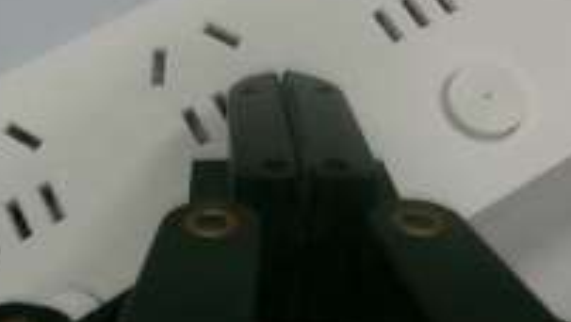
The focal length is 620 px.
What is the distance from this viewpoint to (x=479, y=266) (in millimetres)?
71

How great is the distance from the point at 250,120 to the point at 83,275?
0.136 feet

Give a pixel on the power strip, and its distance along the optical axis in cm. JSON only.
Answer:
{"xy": [103, 131], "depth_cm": 11.3}

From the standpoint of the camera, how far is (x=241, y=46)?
0.120 meters

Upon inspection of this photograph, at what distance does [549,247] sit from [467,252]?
7.8cm

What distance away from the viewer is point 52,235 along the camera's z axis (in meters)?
0.106

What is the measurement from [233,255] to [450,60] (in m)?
0.070

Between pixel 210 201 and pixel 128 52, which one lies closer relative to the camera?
pixel 210 201

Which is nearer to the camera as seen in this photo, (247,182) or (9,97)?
(247,182)

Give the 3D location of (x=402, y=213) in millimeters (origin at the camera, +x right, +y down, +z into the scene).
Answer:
(15, 7, 79)

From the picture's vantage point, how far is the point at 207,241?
0.238ft

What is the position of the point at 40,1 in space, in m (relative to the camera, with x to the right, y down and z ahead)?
(-0.065, -0.042, 0.157)

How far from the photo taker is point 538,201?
144 mm

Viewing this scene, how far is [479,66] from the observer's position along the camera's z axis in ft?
0.391

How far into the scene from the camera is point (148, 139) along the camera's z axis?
11.3cm

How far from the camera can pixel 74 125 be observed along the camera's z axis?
11.3cm

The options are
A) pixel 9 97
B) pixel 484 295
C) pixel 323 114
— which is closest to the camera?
pixel 484 295
